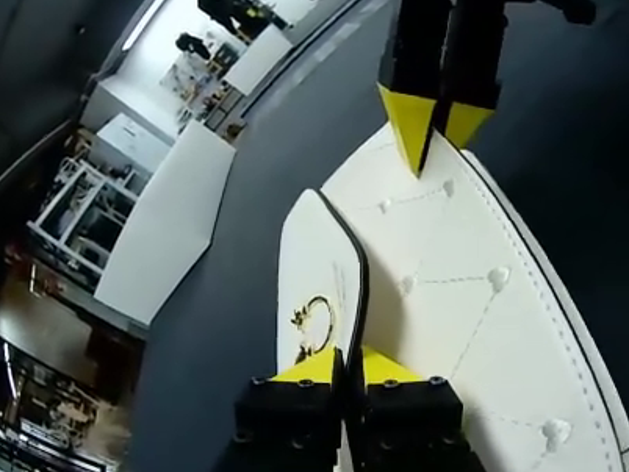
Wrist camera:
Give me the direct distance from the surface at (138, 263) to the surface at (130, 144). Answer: 465.4 cm
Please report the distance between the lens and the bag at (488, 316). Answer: 8.6 cm
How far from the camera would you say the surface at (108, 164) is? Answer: 403.7 cm
